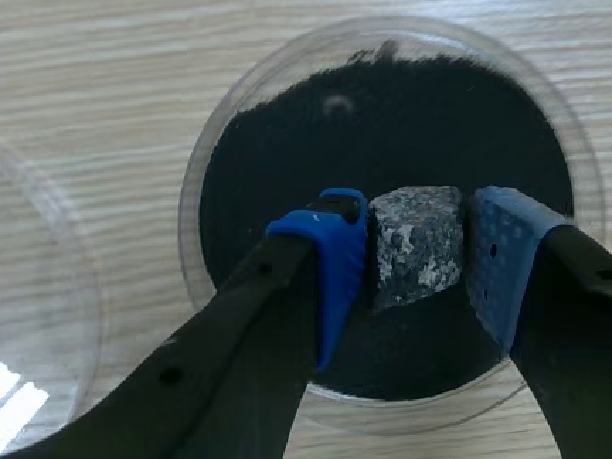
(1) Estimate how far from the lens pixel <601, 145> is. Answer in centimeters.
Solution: 12 cm.
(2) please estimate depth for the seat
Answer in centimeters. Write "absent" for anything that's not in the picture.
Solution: absent
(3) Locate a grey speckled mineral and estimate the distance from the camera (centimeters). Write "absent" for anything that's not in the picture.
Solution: <415, 241>, 13 cm
